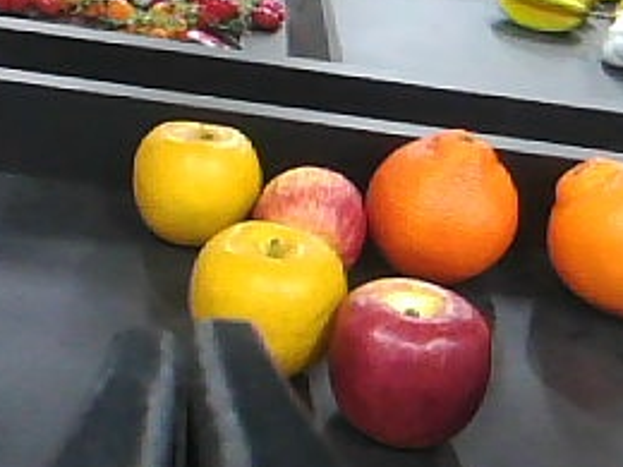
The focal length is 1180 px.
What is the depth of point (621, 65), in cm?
121.6
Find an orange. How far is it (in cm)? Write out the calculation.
Location: (444, 192)
Opposite edges: (402, 144), (482, 272)
Size in the image = √((482 - 402)² + (272 - 144)²) = 151 px
Physical size ≈ 9.4 cm
Depth = focal length × physical size / size in the image = 1180 × 9.4 / 151 = 73.5 cm
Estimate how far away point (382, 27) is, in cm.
125.7
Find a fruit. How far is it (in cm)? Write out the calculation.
Location: (274, 276)
Opposite edges: (207, 244), (329, 324)
Size in the image = √((329 - 207)² + (324 - 244)²) = 146 px
Physical size ≈ 7.7 cm
Depth = focal length × physical size / size in the image = 1180 × 7.7 / 146 = 62.2 cm
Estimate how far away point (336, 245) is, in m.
0.712
